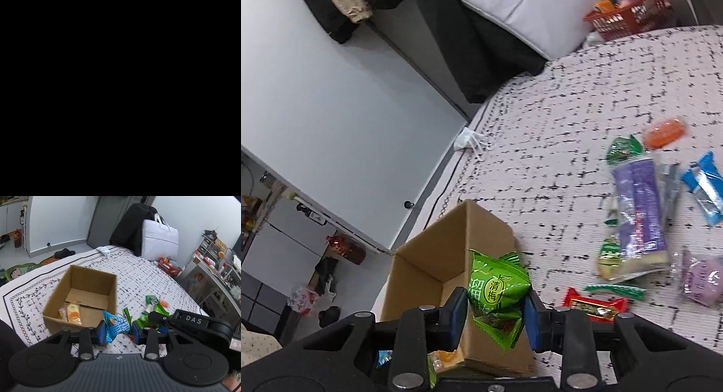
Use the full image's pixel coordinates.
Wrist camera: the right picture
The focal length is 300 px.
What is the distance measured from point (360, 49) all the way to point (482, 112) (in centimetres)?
111.9

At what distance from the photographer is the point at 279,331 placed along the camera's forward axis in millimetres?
2327

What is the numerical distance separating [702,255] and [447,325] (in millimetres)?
217

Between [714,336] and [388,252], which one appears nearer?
[714,336]

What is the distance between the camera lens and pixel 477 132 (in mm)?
646

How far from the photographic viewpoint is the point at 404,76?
155.3 centimetres

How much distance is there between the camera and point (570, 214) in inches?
13.63

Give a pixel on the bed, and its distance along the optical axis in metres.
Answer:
(686, 81), 0.318 metres

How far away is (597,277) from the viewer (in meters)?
0.27

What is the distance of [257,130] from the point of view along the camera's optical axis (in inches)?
42.22

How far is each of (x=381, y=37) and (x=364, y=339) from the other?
1746 millimetres

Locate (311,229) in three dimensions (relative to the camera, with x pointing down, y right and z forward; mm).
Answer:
(259, -1490, 2270)

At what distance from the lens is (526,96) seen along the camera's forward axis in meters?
0.58

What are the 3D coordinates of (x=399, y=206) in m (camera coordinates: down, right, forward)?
(0.052, -0.446, 1.559)

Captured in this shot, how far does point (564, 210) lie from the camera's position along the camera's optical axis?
0.36 meters

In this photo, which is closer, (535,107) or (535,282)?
(535,282)

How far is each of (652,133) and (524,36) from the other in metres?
0.40

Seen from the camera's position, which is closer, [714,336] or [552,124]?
[714,336]
